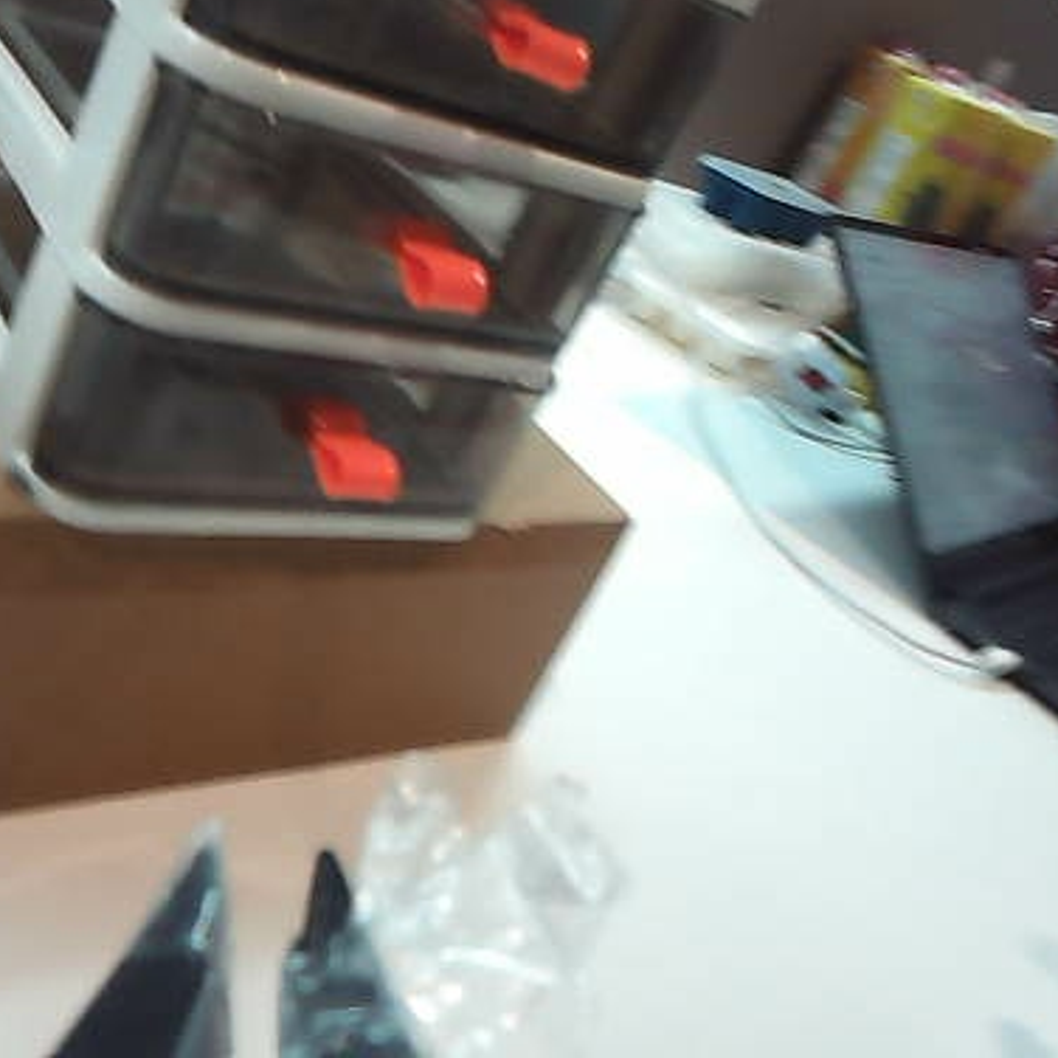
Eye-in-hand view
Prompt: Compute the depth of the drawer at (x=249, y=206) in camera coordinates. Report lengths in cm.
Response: 26.7 centimetres.

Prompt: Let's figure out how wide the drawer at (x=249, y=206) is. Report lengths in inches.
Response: 1.6 inches.

